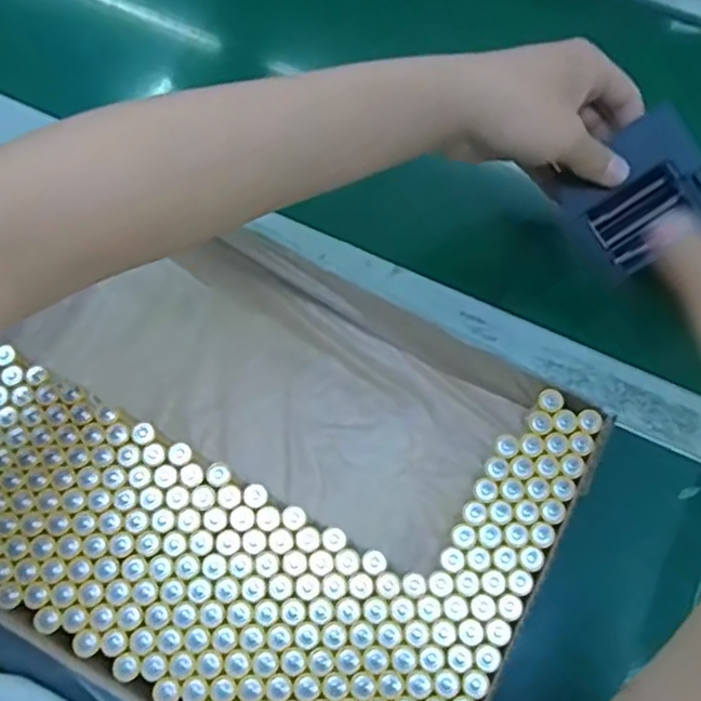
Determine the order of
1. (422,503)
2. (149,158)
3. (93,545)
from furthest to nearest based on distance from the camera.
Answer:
(422,503) → (93,545) → (149,158)

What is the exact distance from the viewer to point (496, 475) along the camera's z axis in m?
0.370

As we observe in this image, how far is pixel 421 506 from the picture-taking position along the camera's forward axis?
408 millimetres

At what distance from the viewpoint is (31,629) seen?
1.171 ft

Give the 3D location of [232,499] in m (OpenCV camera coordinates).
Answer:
(-0.065, 0.083, 0.373)

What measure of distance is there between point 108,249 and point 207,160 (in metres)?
0.067

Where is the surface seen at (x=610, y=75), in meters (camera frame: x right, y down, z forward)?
(0.153, -0.160, 0.394)

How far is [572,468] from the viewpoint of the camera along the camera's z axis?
0.369 meters

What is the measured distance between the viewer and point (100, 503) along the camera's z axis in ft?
1.237

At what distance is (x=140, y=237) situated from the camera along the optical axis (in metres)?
0.352

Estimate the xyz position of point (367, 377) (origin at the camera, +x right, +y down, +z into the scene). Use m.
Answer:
(0.012, 0.018, 0.434)

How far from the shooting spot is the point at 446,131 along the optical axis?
37.8cm

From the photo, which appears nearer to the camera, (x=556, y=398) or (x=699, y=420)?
(x=556, y=398)

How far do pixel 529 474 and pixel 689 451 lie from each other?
0.127 metres

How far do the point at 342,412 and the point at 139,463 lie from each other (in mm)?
125

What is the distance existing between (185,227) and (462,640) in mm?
259

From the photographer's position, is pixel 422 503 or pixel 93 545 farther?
pixel 422 503

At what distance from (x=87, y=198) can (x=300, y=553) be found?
0.684 feet

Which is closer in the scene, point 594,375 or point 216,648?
point 216,648

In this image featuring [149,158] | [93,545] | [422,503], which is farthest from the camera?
[422,503]

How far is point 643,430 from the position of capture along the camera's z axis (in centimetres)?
42.4

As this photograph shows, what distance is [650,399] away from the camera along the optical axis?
43.2cm

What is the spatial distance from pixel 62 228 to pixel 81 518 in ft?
0.514
